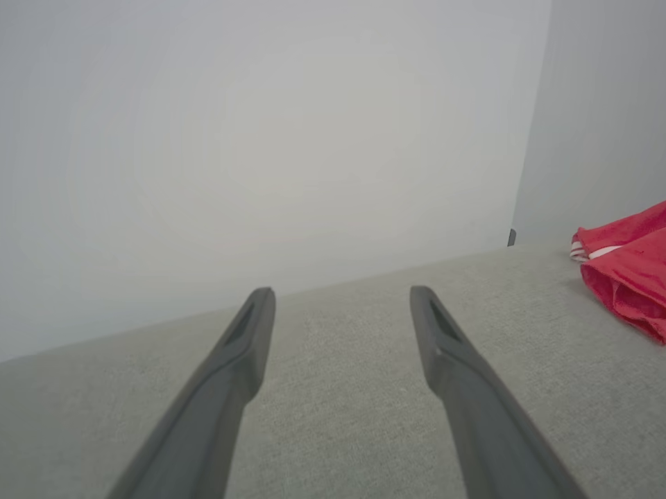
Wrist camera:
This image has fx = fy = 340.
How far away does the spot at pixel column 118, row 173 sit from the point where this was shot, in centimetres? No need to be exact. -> 48 centimetres
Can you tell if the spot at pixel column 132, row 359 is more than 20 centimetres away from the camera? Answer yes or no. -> yes
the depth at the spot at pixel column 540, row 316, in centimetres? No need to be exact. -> 31 centimetres
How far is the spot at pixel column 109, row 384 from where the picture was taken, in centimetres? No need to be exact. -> 29 centimetres
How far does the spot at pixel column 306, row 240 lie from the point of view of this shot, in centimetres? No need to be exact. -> 62 centimetres
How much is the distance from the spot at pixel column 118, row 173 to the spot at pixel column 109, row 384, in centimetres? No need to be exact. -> 31 centimetres
